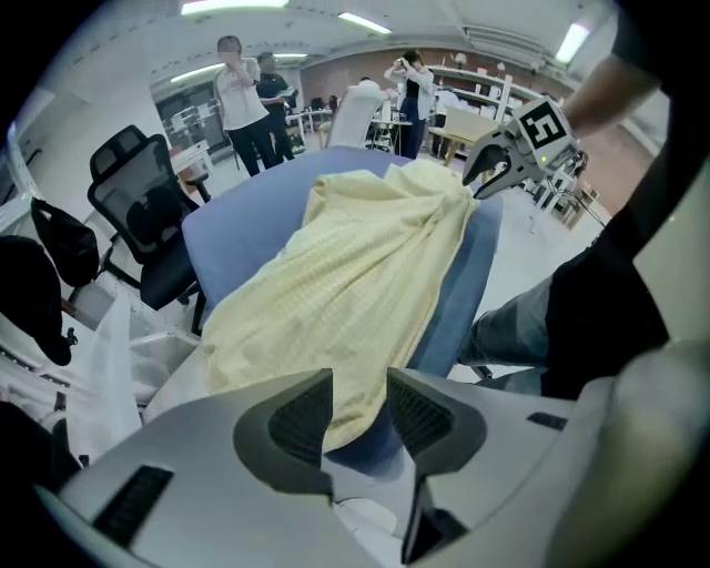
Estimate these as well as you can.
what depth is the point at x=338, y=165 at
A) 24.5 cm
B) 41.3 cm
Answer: B
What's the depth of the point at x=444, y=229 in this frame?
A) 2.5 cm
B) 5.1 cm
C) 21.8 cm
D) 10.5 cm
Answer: C
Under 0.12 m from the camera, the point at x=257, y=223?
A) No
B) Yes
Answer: A
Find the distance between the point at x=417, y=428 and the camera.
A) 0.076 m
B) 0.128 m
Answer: A
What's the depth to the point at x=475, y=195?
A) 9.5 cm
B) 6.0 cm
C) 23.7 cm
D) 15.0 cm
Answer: C
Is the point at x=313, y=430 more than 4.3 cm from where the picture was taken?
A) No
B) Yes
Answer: B
